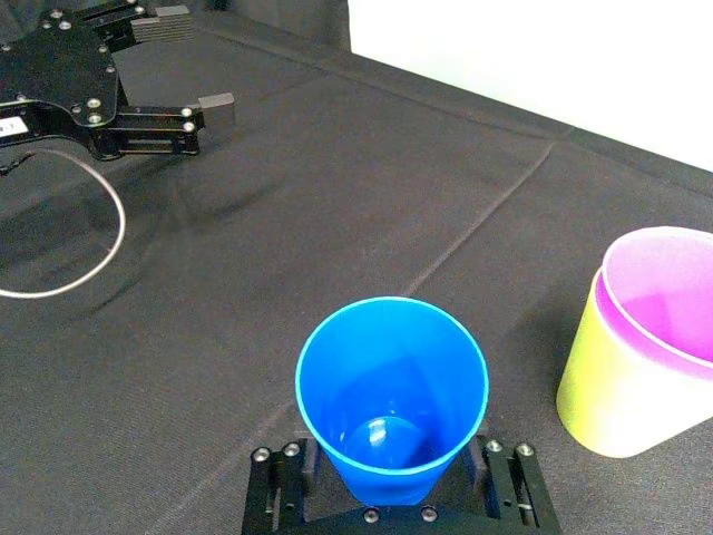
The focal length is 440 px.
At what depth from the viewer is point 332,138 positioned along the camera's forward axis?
401 mm

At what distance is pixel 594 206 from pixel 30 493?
37.8 centimetres

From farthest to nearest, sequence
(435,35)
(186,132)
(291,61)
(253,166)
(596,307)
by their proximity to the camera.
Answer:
(435,35), (291,61), (253,166), (186,132), (596,307)

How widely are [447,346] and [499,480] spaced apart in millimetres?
48

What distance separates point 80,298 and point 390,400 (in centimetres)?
21.8

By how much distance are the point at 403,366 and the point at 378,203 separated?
0.18 meters

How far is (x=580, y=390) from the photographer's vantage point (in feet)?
0.61

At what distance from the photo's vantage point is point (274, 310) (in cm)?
26.9

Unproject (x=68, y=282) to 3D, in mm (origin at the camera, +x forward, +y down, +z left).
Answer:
(291, 5, 196)

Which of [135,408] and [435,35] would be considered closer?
[135,408]

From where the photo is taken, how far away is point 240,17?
2.105ft

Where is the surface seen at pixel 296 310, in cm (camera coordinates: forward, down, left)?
(26.8, 2.2, 3.9)

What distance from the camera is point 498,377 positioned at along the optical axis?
0.762 feet

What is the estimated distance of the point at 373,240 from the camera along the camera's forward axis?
30.8 cm

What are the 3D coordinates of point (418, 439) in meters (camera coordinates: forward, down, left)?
(0.191, 0.072, -0.025)

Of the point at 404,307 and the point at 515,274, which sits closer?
the point at 404,307

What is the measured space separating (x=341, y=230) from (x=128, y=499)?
20.2 centimetres

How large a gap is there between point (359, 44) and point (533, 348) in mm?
638

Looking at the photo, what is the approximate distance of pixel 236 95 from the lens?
0.47m

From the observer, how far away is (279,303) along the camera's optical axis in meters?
0.27

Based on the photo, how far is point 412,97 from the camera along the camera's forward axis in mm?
448

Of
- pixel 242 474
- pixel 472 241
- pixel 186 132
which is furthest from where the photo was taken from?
pixel 472 241
